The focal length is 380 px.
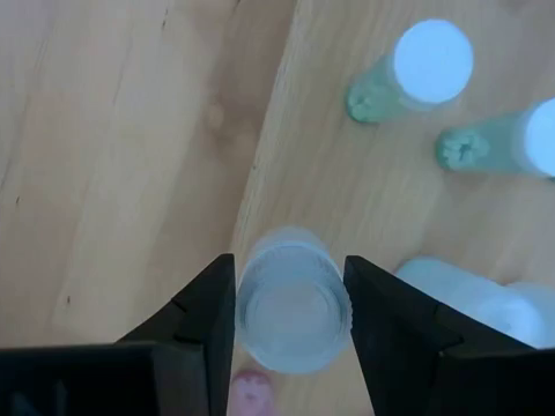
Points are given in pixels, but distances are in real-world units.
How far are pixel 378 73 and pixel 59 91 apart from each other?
0.587ft

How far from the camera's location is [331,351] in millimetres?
98

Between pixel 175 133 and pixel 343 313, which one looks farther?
pixel 175 133

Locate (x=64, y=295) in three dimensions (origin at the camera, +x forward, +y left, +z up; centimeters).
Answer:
(22.0, 13.0, -5.3)

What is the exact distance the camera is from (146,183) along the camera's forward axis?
22.1 cm

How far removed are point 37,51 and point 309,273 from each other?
0.212 m

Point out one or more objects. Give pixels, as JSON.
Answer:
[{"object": "clear medicine bottle", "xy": [289, 306]}]

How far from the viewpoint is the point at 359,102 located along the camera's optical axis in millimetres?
178

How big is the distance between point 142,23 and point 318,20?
10.4 centimetres

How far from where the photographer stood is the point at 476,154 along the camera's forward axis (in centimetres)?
16.7

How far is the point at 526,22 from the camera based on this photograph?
19.5 cm

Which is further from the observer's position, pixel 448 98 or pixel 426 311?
pixel 448 98

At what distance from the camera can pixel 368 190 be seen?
0.632ft

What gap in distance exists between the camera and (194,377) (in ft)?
0.186

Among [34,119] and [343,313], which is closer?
[343,313]

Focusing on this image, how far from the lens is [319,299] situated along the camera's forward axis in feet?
0.316

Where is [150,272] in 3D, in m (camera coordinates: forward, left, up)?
(0.225, 0.078, -0.039)

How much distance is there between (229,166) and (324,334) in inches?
5.78
